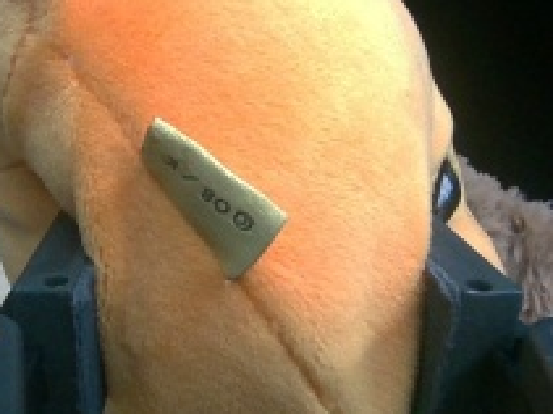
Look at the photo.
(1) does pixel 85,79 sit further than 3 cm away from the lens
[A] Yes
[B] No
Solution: A
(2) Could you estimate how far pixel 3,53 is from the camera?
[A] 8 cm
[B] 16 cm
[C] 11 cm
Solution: A
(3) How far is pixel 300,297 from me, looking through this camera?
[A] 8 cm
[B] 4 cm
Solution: A
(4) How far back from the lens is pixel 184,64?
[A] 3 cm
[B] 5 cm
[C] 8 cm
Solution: C
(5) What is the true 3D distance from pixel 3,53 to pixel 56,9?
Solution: 1 cm.
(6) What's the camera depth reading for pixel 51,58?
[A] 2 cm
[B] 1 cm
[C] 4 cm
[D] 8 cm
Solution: D
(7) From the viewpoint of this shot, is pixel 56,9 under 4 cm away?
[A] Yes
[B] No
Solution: B
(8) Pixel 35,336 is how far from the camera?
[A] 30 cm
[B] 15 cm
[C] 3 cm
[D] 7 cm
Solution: D
